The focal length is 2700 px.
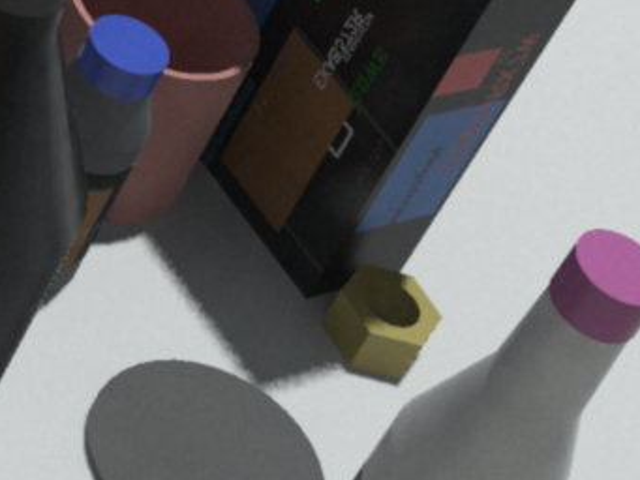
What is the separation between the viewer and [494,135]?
1206mm

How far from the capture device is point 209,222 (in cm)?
108.3

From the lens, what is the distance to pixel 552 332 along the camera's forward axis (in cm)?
78.7

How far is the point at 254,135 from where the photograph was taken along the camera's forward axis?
3.540 feet

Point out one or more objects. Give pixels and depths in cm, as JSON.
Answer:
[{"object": "coaster", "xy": [205, 464], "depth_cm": 98.3}, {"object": "bottle", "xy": [479, 454], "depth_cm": 80.9}]

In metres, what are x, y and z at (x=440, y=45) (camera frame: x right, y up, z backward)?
(0.044, 0.072, -0.995)

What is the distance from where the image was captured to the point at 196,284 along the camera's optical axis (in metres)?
1.05

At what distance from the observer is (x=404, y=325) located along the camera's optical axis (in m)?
1.08

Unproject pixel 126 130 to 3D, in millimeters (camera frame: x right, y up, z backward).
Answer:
(-69, 39, -965)

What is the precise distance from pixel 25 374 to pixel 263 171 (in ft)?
0.49

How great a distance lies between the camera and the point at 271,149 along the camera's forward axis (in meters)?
1.07

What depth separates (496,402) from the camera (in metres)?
0.81
